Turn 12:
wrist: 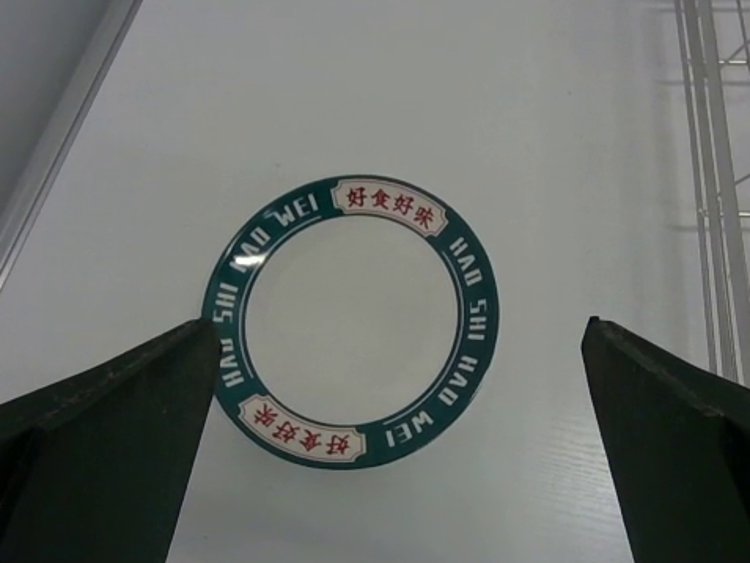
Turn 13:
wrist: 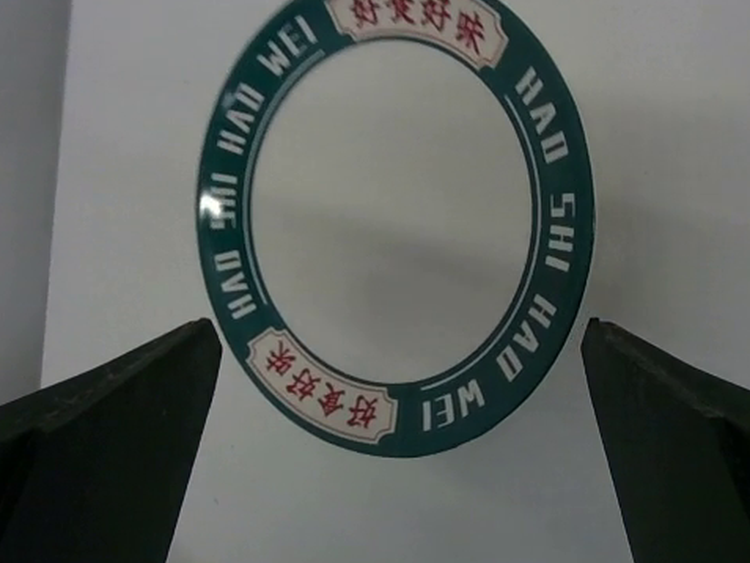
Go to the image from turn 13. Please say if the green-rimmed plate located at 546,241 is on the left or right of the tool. Right
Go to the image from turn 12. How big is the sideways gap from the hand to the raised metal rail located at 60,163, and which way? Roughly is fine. Left: 0.26 m
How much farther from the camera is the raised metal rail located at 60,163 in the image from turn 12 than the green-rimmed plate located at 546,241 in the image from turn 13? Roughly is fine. 0.25 m
